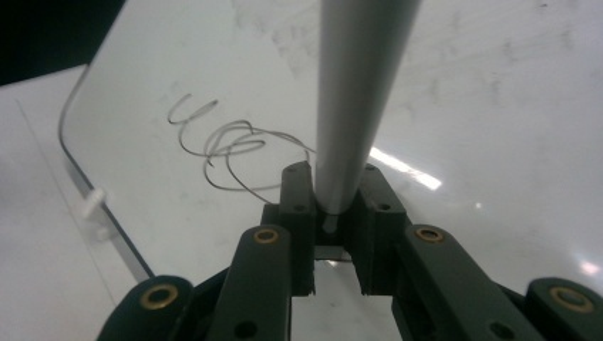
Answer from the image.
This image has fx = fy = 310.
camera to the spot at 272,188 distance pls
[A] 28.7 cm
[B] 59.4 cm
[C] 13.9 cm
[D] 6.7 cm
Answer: [C] 13.9 cm
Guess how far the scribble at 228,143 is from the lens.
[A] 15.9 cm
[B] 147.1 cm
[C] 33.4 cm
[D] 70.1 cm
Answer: [A] 15.9 cm
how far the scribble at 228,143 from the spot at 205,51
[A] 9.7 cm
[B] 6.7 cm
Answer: [B] 6.7 cm
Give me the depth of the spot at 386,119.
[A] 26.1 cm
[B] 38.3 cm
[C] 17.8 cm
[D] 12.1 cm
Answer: [D] 12.1 cm
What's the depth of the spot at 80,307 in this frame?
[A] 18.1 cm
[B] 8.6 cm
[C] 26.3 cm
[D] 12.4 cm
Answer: [A] 18.1 cm
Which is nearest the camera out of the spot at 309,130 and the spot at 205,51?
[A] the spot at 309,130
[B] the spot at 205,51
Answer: [A] the spot at 309,130
